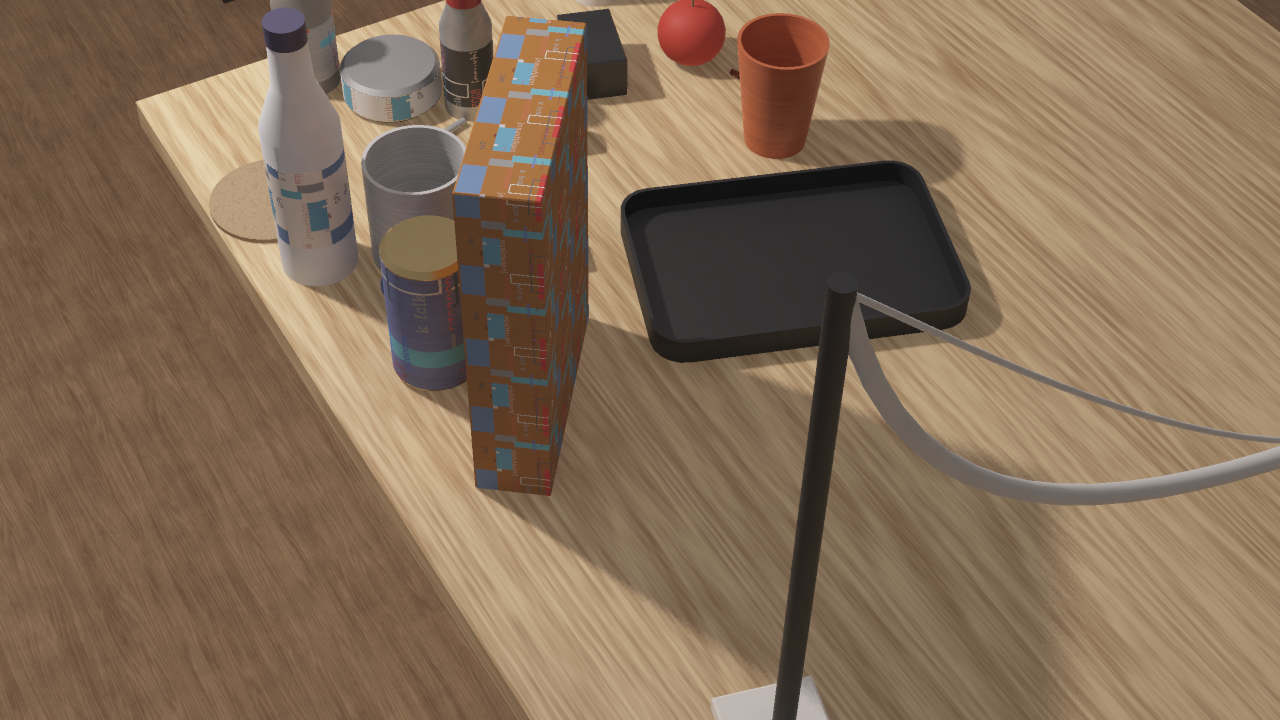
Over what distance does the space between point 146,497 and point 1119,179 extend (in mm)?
1409

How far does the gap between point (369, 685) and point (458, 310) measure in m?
1.033

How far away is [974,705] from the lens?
3.873 ft

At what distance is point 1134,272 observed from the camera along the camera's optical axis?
1.457 metres

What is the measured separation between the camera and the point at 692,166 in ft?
5.039

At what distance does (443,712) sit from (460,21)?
99.0cm

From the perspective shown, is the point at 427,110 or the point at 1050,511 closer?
the point at 1050,511

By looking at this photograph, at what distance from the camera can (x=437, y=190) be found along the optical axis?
4.495ft

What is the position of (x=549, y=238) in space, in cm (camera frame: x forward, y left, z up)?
(114.2, 5.6, 7.5)

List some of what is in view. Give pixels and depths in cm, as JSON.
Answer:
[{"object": "box", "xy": [525, 252], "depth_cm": 112.2}, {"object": "tray", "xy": [781, 257], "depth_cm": 145.8}]

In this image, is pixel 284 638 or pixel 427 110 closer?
pixel 427 110

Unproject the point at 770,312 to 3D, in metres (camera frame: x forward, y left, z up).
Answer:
(1.416, -0.100, 0.037)

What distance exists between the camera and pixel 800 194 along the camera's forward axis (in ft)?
4.952

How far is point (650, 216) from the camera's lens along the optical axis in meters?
1.488

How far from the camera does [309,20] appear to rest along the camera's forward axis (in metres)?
1.533

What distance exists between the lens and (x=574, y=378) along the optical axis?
4.463ft

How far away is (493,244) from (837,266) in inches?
16.23

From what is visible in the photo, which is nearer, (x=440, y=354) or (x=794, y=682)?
(x=794, y=682)
